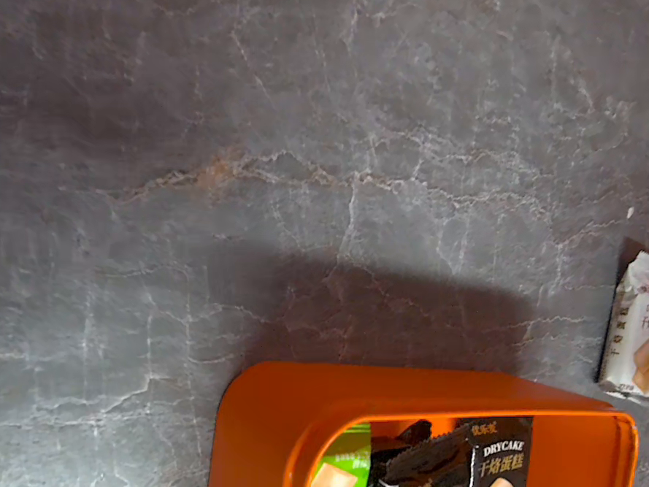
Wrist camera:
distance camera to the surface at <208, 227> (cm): 18
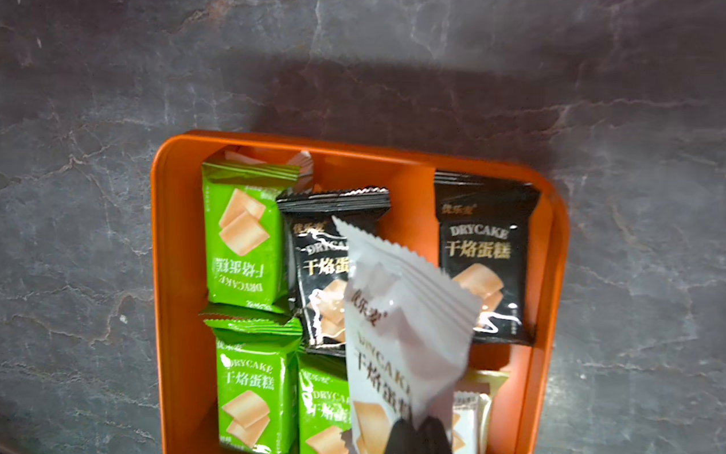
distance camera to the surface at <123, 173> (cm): 28
